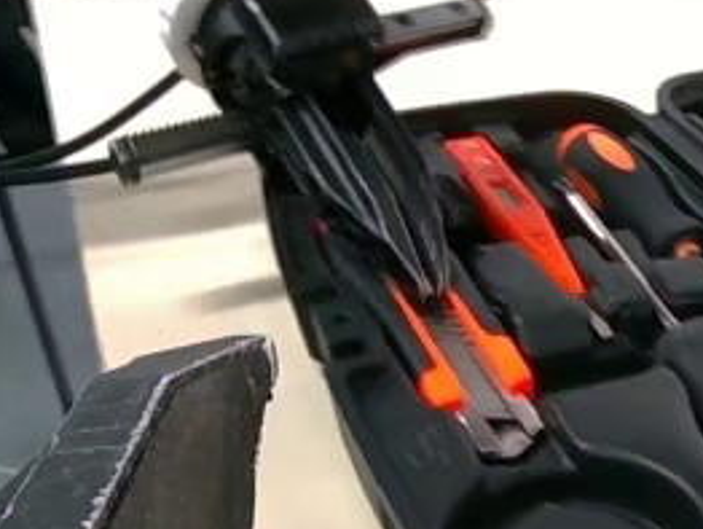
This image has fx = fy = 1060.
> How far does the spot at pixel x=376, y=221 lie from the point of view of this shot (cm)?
That's 28.8 cm.
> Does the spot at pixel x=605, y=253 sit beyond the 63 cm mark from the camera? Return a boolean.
false
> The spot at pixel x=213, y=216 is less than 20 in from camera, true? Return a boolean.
true
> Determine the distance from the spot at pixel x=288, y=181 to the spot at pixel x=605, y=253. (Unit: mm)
Somewhere around 96 mm.
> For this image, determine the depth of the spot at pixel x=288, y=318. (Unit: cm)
About 32.1 cm from the camera.
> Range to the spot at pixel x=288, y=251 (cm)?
Its depth is about 29.6 cm.
